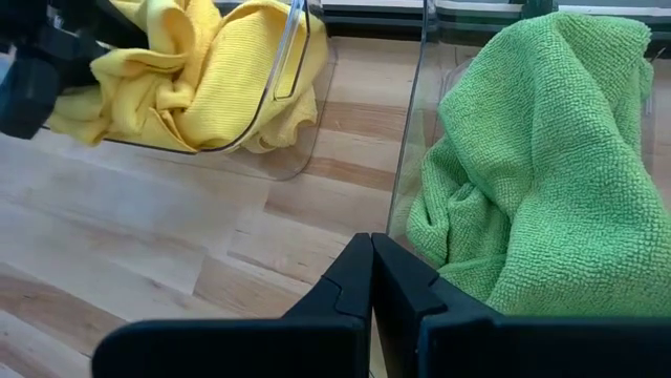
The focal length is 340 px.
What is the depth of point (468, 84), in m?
0.22
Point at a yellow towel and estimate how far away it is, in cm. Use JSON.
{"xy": [173, 101], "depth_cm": 24.4}
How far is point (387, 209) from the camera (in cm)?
28.2
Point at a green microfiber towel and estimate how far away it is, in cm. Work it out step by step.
Pixel: (539, 219)
Edges: (423, 164), (642, 164)
Size in the image = 642 - 423 = 219 px
True size ≈ 11.8 cm
Distance = focal length · true size / size in the image = 340 · 11.8 / 219 = 18.3 cm
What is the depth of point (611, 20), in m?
0.19
